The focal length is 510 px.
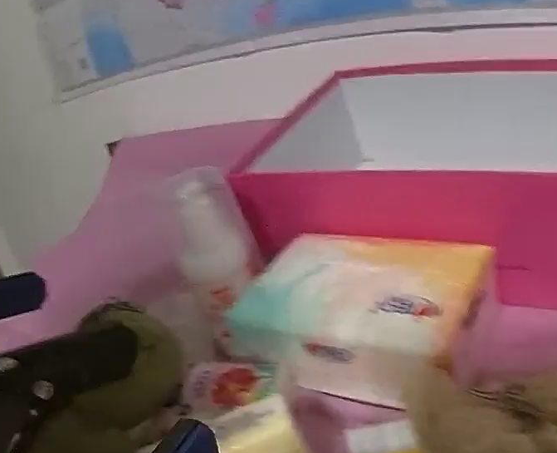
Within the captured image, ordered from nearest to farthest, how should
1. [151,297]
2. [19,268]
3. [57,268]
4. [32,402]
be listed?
[32,402] → [151,297] → [57,268] → [19,268]

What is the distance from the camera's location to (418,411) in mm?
190

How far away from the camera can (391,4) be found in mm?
423

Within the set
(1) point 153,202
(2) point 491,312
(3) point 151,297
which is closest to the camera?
(2) point 491,312

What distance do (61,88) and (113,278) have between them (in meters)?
0.497

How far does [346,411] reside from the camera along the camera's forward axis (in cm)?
24.6

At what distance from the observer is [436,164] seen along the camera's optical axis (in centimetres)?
44.5

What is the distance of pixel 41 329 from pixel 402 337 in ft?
1.104

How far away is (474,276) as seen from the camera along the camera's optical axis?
232 millimetres

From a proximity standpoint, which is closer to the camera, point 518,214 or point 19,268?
point 518,214

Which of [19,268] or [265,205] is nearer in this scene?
[265,205]

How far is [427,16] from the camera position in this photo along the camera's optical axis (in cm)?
41.1

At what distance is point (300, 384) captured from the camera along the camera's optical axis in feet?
0.865

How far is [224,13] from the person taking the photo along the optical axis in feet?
1.749

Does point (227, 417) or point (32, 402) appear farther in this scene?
point (227, 417)

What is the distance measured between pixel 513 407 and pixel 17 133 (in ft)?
3.538

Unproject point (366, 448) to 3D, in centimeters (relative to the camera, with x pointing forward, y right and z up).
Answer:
(22.0, 3.7, -10.3)

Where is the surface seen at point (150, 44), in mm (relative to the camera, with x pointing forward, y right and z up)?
(623, -177, 231)

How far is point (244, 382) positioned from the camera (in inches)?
9.97

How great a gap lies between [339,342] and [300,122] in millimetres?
221

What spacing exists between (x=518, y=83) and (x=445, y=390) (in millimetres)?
273

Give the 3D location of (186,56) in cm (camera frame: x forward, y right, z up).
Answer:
(59.9, -12.2, 20.4)

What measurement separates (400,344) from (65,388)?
0.141 metres
